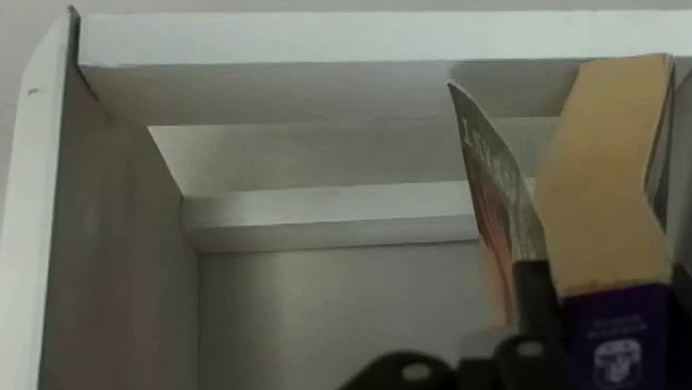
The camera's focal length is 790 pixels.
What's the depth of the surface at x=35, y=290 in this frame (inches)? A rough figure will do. Somewhere near 9 inches.
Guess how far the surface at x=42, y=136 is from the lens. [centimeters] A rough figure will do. 24 centimeters or so.
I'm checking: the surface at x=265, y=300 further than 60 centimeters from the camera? no
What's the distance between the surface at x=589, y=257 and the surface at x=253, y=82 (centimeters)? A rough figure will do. I get 14 centimeters.
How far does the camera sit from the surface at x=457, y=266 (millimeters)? Maybe 427 millimeters.
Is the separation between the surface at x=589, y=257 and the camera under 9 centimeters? no
